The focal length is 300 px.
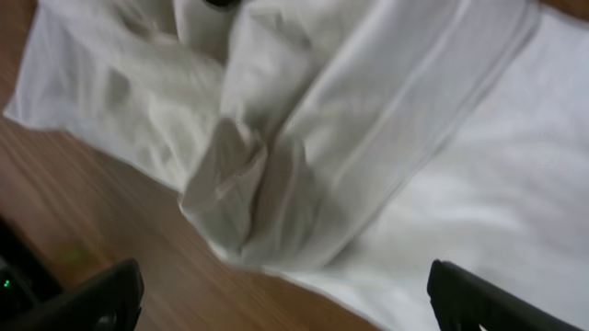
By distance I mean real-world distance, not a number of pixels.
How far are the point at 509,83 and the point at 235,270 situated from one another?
0.669 ft

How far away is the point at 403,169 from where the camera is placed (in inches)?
6.18

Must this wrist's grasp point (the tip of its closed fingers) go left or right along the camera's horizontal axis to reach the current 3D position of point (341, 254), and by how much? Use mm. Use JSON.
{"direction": "right", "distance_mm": 31}

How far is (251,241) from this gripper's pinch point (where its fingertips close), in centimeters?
9.0

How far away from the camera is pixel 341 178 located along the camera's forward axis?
17.3 centimetres

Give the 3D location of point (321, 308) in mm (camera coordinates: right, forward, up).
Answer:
(20, 197, -95)

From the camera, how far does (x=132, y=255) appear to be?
28.4 cm

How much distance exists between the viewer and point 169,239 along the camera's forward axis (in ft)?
0.831

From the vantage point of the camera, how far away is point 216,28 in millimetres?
193

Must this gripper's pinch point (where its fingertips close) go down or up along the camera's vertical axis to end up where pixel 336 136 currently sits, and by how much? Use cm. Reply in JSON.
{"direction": "up", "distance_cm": 5.1}

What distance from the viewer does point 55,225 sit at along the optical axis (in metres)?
0.342

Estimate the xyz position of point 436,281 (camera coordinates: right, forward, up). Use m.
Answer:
(0.045, 0.091, -0.036)

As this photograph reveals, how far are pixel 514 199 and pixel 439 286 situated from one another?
0.079 metres

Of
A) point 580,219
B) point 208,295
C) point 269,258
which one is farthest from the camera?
point 208,295

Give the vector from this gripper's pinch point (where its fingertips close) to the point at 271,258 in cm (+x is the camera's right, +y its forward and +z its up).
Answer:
(-1.3, 9.2, -2.4)

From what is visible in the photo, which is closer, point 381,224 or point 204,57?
point 381,224

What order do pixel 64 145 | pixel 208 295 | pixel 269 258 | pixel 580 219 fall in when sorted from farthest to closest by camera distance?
pixel 64 145
pixel 208 295
pixel 269 258
pixel 580 219

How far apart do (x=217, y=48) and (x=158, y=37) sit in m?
0.053

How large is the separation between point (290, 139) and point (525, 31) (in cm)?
12.2

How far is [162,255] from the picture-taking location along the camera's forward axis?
0.262 m

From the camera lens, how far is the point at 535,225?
136 mm

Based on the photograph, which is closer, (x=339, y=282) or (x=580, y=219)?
(x=580, y=219)

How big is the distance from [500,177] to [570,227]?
0.112ft

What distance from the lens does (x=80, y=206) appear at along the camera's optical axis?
1.014ft

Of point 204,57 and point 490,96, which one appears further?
point 204,57

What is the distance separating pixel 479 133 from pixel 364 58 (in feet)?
0.220

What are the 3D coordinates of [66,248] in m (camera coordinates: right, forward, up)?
(-0.259, 0.341, -0.097)
